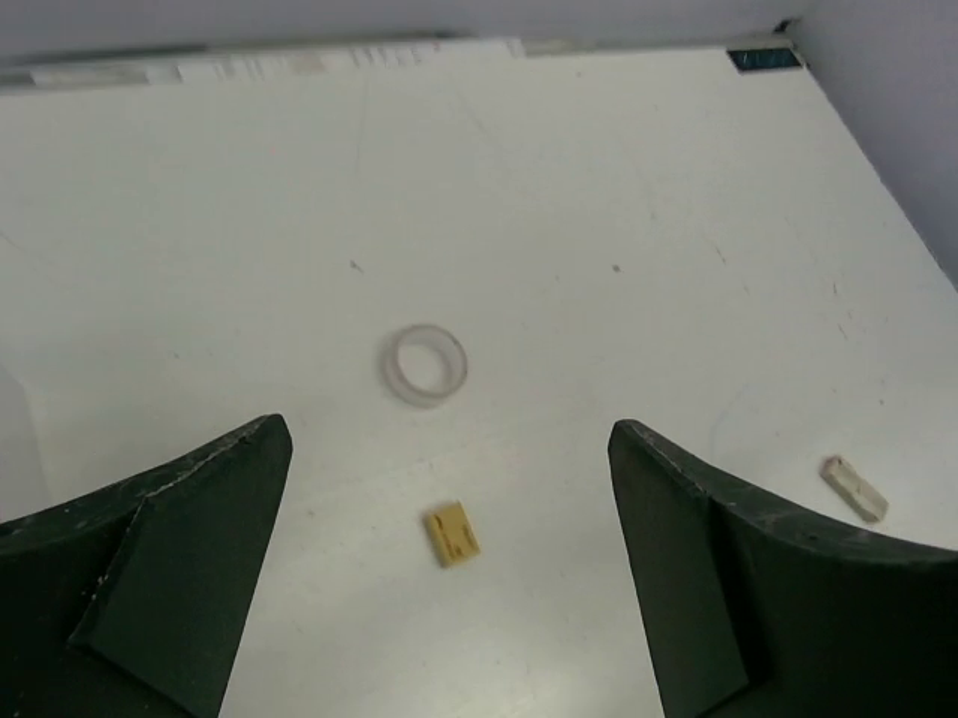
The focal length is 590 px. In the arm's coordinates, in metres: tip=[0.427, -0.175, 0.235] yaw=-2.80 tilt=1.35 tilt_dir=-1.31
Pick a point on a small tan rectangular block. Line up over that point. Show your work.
Small tan rectangular block: at (446, 524)
Going straight down, the gripper lands at: (344, 551)
Gap right in the picture ~ 0.056 m
Gap up in the picture ~ 0.016 m
Picture right, in the arm's axes = (cos(yaw), sin(yaw)) = (cos(-2.80), sin(-2.80)) = (-0.942, -0.335)
Picture up, in the arm's axes = (-sin(yaw), cos(yaw)) = (0.335, -0.942)
Move = gap right * picture right + gap up * picture up = 0.056 * (-0.942, -0.335) + 0.016 * (0.335, -0.942) = (-0.047, -0.034) m
New position = tip + move = (0.427, -0.175) + (-0.047, -0.034) = (0.380, -0.209) m
Length of the move = sqrt((-0.047)**2 + (-0.034)**2) = 0.058 m
Already lined up (within 0.02 m)? 0.058 >= 0.02, so no
